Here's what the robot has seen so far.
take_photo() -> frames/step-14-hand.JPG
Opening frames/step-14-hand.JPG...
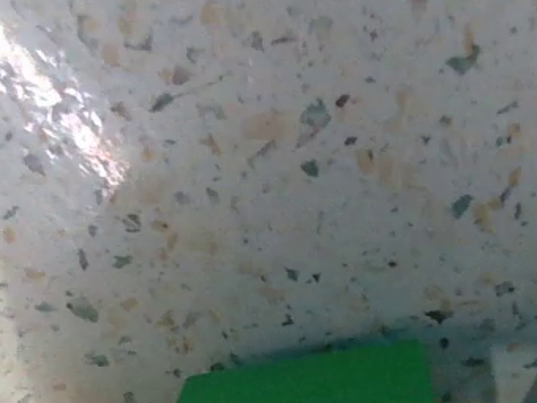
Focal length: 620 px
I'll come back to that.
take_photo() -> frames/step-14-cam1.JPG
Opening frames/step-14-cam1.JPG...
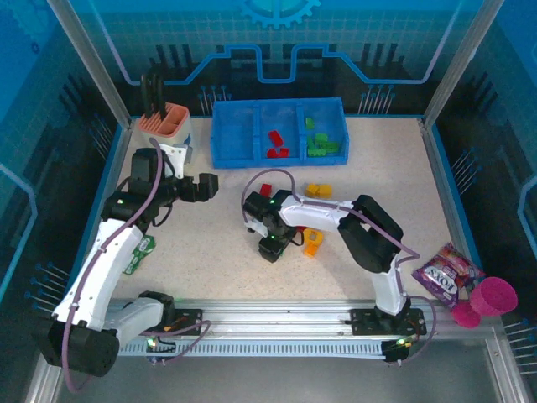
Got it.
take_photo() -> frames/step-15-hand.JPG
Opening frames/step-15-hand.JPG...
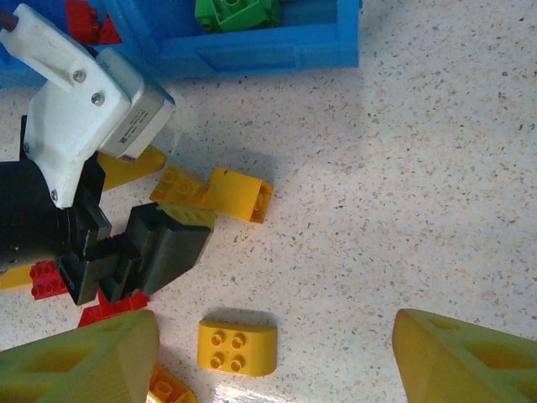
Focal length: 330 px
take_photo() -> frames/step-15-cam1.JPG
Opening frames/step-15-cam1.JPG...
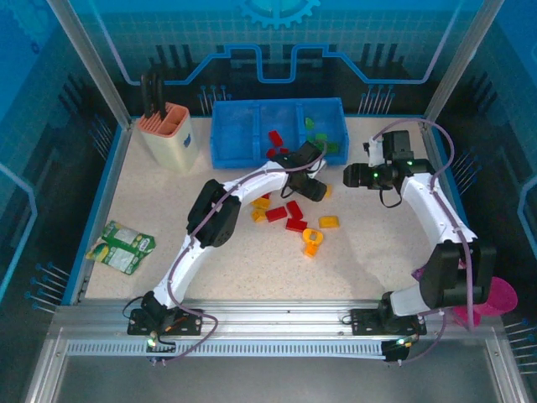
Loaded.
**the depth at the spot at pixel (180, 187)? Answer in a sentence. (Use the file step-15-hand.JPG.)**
It's roughly 24.3 centimetres from the lens.

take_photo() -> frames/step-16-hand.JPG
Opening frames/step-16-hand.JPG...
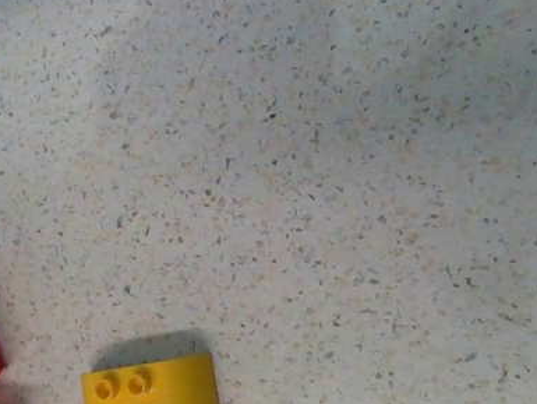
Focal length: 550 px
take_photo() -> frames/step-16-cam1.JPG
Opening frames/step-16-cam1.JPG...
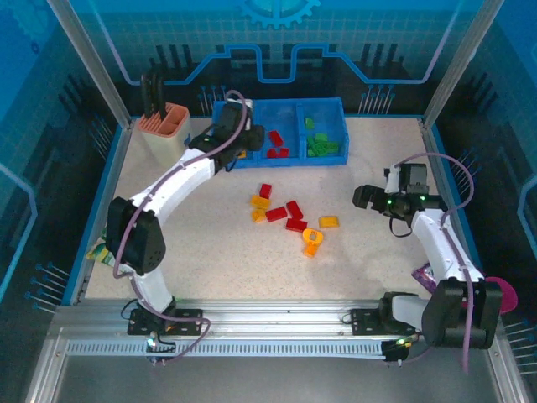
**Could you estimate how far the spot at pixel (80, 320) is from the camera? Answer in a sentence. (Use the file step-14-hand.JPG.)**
The depth is 8.6 centimetres.

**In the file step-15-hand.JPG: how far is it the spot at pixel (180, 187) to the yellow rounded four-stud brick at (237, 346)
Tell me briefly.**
12.3 centimetres

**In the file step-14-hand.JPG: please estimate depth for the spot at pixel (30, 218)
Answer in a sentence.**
The camera is 8.2 centimetres from the spot at pixel (30, 218).

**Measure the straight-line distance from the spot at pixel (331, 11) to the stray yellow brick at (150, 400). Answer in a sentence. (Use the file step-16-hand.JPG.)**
I'd say 17.8 centimetres.

